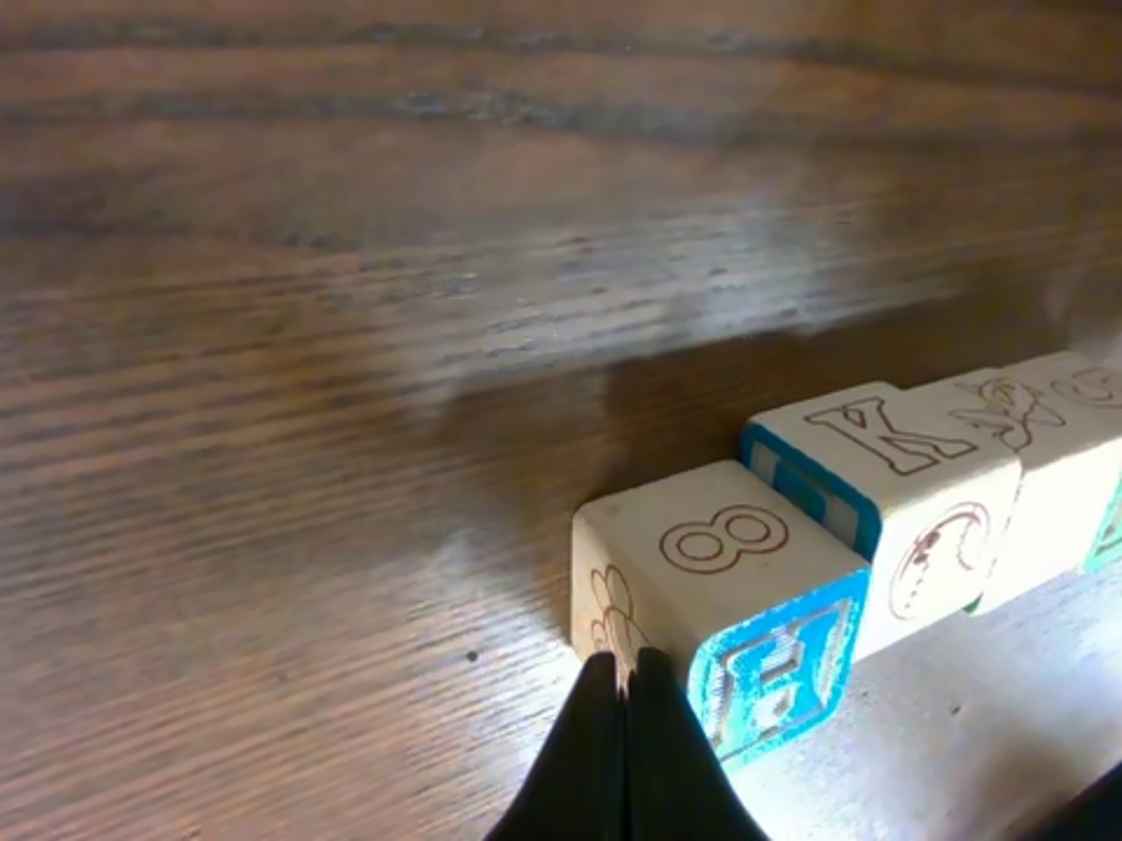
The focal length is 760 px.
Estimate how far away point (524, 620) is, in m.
0.12
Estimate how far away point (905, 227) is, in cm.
12.1
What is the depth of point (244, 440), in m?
0.08
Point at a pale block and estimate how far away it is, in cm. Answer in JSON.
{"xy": [861, 452], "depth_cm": 11.1}
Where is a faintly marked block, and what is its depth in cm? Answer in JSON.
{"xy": [716, 580], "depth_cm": 9.6}
